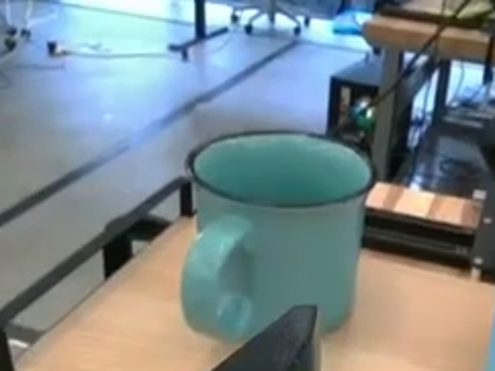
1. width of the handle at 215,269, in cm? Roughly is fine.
3 cm
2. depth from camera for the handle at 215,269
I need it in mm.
Looks like 342 mm.
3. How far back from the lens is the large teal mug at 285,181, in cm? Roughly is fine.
Depth: 42 cm.
